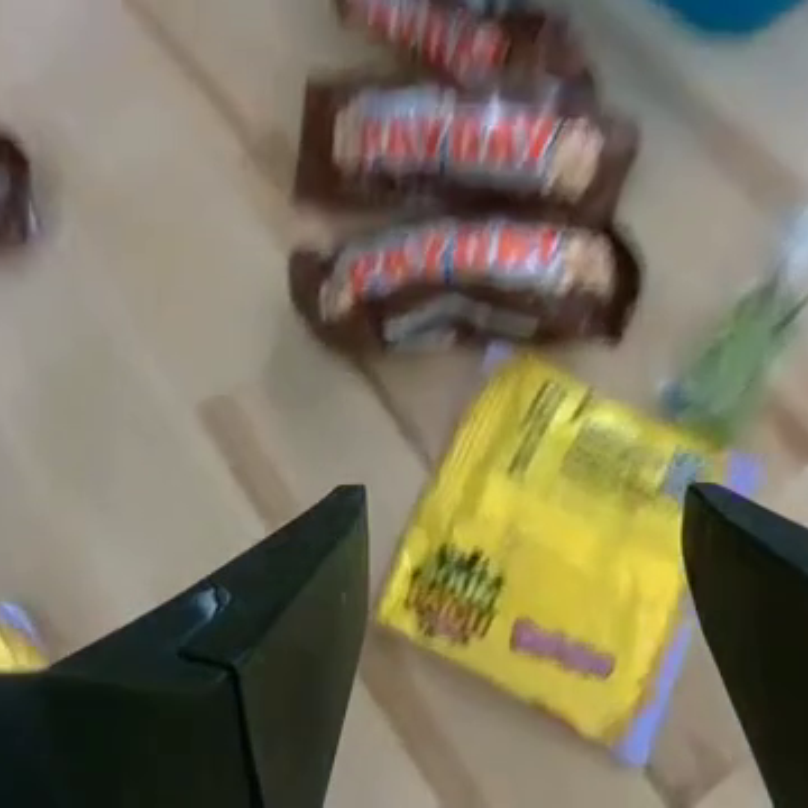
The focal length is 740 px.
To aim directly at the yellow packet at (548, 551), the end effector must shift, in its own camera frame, down.
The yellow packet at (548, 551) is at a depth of 180 mm.
